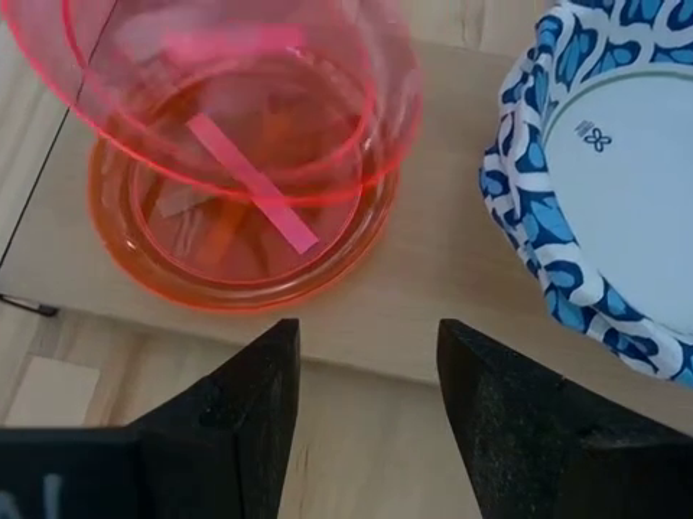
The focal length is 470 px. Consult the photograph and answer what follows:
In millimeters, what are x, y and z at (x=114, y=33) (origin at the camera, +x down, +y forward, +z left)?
(-132, 268, 135)

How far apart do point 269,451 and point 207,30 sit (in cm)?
26.6

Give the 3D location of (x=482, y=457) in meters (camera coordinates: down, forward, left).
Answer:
(0.035, 0.083, -0.024)

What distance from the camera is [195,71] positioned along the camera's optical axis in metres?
0.256

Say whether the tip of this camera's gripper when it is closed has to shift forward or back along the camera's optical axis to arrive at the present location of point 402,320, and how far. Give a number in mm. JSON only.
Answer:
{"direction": "forward", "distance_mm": 115}

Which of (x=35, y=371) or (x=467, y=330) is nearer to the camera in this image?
(x=467, y=330)

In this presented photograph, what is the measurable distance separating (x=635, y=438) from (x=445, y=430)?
206 millimetres

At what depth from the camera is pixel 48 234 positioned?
0.230 meters

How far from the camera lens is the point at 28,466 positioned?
33 mm

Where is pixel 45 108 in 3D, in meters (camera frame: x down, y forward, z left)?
(-0.101, 0.305, 0.201)

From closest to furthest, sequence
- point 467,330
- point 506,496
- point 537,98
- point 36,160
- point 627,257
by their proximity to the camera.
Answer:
point 506,496, point 467,330, point 537,98, point 627,257, point 36,160

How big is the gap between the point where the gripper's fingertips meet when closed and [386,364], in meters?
0.112

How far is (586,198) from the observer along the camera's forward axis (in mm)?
222

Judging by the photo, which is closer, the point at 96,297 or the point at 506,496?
the point at 506,496

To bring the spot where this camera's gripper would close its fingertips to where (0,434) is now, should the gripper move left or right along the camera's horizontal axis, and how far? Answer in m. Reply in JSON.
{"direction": "left", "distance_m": 0.033}

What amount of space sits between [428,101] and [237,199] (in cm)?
12.1

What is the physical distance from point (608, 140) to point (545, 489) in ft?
0.710

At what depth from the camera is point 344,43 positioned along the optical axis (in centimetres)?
27.6

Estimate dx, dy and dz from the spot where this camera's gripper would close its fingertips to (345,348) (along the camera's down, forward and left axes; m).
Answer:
(0.021, 0.110, 0.008)

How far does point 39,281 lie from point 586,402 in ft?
0.790

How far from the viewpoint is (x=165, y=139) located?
0.248 m

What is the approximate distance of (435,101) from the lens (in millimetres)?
267

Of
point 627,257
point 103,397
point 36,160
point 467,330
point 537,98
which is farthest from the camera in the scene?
point 36,160

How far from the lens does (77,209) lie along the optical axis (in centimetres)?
23.5

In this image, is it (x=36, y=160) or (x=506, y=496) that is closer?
(x=506, y=496)

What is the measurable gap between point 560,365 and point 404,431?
0.283 ft

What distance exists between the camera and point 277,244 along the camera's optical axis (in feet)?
0.762
